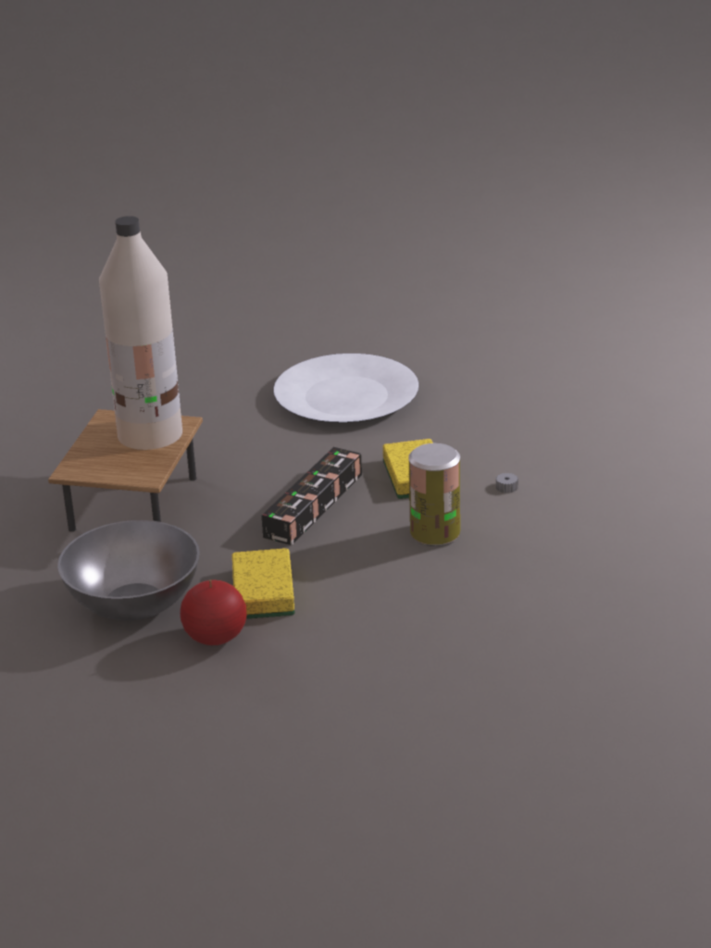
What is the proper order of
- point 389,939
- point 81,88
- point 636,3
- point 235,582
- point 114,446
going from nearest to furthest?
point 389,939 < point 235,582 < point 114,446 < point 81,88 < point 636,3

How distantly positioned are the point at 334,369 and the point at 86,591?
0.67m

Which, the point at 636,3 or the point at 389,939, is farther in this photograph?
the point at 636,3

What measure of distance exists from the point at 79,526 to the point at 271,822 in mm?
659

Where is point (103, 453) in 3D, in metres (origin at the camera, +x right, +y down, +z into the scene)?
(-0.338, -0.028, 2.331)

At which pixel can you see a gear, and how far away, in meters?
[506, 482], 2.375 meters

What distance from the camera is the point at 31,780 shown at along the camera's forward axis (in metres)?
1.90

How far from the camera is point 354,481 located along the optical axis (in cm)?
241.3

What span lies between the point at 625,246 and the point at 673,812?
1475 mm

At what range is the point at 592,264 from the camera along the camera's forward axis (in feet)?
9.91

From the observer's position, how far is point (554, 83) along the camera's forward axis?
385.9 centimetres

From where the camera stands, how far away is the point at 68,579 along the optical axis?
215.8 cm

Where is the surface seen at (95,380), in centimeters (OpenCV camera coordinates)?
(-40.4, -14.5, 270.7)

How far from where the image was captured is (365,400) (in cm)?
261.4

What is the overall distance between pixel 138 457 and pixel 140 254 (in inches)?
10.91

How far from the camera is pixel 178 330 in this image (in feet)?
9.35

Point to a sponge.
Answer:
(264, 582)

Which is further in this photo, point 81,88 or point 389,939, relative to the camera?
point 81,88

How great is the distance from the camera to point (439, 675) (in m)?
2.04
